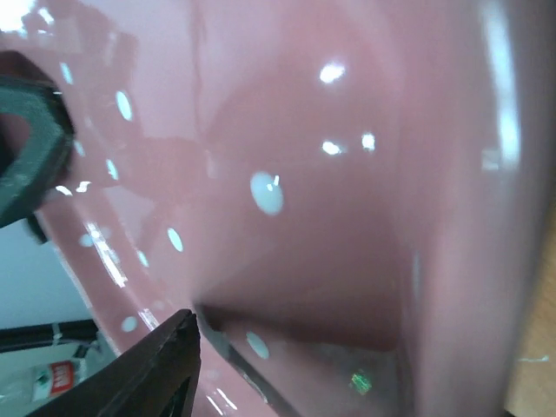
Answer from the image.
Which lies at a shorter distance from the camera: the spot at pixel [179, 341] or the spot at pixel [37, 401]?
The spot at pixel [179, 341].
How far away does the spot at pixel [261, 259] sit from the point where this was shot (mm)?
86 mm.
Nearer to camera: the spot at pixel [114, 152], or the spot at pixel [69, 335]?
The spot at pixel [114, 152].
